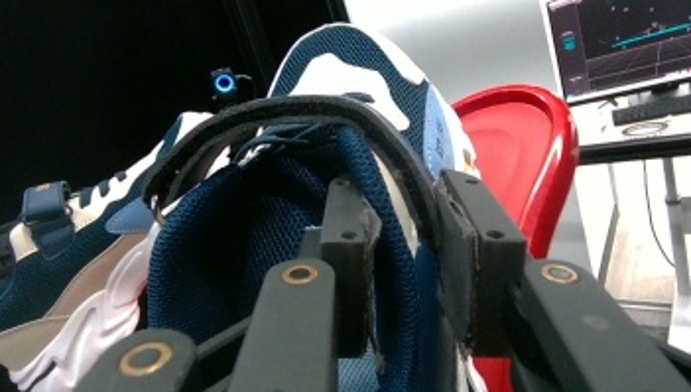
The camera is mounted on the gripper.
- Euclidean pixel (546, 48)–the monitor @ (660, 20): 13.0 inches.
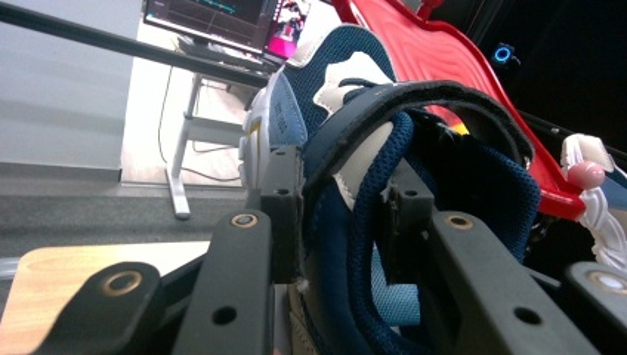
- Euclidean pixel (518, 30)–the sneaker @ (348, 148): 67.8 inches.
